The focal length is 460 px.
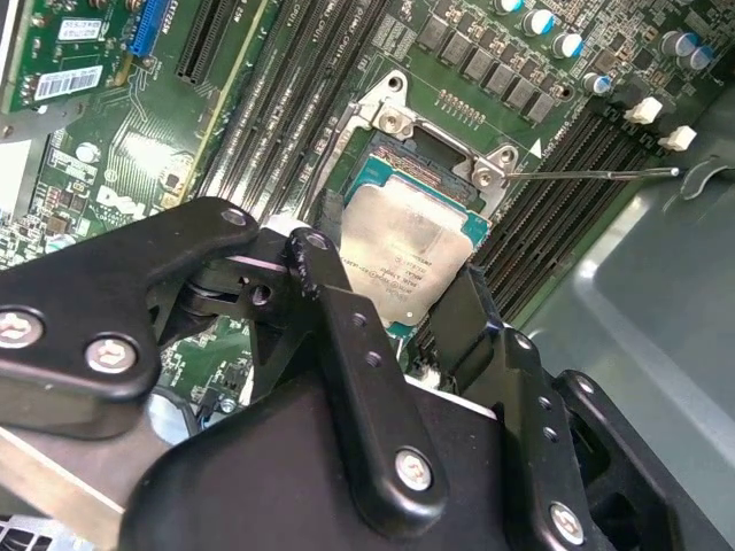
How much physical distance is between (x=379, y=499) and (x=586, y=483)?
67 mm

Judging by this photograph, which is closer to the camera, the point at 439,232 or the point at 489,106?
the point at 439,232

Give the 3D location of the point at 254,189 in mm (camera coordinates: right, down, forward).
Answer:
(-47, -35, 190)

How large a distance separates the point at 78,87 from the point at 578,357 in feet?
0.689

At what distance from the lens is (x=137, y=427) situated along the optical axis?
6.2cm

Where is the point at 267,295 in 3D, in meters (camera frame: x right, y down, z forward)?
(-0.023, 0.005, 0.107)

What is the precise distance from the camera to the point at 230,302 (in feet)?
0.334

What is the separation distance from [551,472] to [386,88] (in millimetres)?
147

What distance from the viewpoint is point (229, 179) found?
0.187 metres

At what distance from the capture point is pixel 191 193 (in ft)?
0.626

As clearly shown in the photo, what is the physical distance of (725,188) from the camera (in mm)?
172

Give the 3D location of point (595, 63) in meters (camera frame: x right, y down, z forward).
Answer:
(0.090, -0.082, 0.176)

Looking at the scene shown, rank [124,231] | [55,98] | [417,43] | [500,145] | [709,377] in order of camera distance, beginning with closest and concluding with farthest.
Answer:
[124,231]
[55,98]
[709,377]
[417,43]
[500,145]

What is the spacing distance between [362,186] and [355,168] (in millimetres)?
58

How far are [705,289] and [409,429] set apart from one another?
150mm

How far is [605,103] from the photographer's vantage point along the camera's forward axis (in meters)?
0.177

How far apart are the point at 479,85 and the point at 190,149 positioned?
11.8cm

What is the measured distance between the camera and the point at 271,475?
0.059m

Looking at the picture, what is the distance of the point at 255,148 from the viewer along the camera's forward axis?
0.598ft

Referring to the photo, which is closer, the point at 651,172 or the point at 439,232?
the point at 439,232

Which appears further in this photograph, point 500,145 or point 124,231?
point 500,145

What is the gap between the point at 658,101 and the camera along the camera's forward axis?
177mm

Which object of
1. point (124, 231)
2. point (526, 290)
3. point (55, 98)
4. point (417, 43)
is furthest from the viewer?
point (526, 290)
